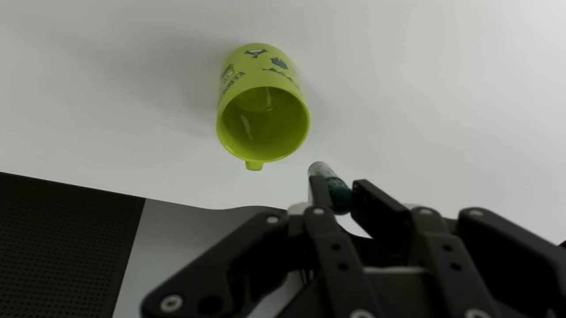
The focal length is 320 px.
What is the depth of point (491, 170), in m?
0.51
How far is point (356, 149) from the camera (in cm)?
44.9
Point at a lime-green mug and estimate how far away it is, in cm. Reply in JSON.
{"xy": [260, 74], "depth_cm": 28.0}
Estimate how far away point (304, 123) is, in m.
0.31
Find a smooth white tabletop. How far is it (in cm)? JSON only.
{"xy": [419, 110], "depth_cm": 42.0}
